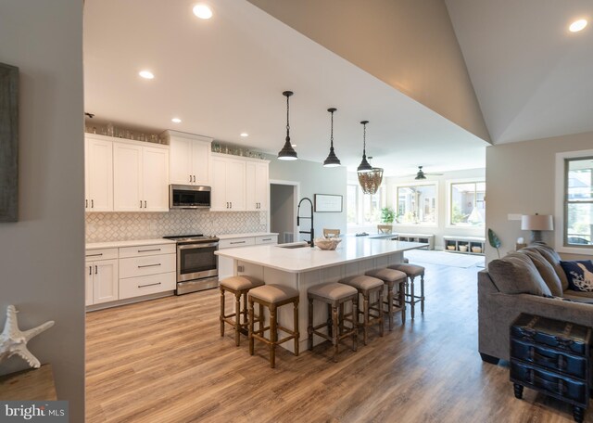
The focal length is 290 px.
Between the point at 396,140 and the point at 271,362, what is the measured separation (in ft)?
14.4

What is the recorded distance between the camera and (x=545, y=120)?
4.56 metres

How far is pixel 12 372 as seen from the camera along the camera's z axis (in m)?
1.07

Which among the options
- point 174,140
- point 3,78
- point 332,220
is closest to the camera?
point 3,78

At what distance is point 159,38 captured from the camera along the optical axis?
2.22m

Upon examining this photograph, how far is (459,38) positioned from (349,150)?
2664mm

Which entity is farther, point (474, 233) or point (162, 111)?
point (474, 233)

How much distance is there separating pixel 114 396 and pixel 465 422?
2540mm

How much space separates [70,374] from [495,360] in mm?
3206

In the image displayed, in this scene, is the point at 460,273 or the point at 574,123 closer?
the point at 574,123

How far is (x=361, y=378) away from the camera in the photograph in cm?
241

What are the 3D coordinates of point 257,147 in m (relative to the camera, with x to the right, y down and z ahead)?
(-0.84, -1.35, 6.11)

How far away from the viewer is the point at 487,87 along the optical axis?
14.8ft

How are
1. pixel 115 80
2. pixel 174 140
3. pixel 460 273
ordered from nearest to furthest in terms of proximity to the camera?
pixel 115 80 → pixel 174 140 → pixel 460 273

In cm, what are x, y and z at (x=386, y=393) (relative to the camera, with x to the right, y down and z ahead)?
(70, 141, 222)

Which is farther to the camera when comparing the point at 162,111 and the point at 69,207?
the point at 162,111

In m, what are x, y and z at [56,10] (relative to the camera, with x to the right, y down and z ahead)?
(-0.99, -0.82, 1.17)

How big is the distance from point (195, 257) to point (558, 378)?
14.9ft

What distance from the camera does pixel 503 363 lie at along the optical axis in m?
2.65

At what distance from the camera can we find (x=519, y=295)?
2.45 meters

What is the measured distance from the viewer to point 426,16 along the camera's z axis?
3.48 meters

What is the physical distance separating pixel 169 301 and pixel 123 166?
2177 millimetres

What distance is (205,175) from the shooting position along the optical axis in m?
5.17
